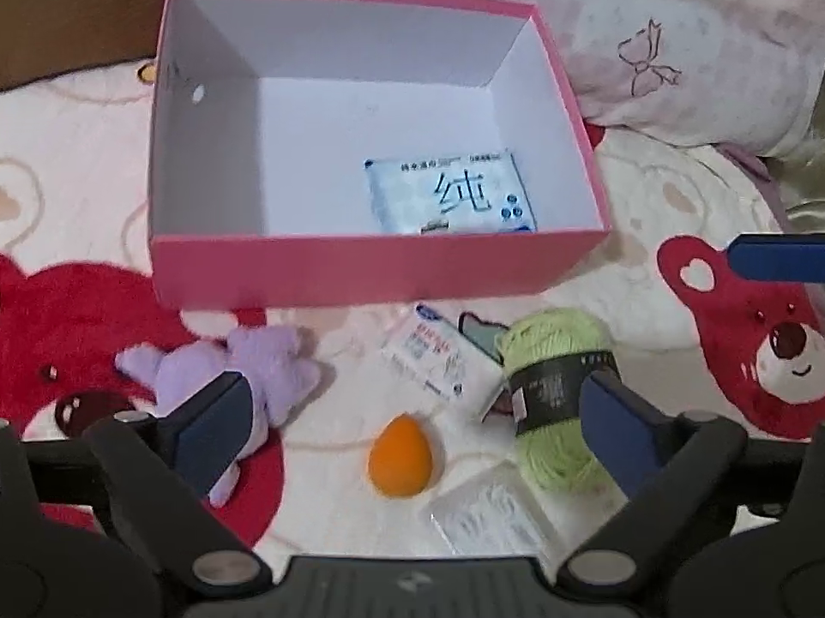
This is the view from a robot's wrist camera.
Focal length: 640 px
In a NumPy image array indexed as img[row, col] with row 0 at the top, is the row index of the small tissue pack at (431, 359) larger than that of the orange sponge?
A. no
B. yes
A.

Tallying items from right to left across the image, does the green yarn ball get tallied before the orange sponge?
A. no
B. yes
B.

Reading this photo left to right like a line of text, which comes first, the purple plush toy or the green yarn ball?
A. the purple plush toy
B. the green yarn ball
A.

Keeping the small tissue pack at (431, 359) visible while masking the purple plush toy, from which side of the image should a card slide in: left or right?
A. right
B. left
B.

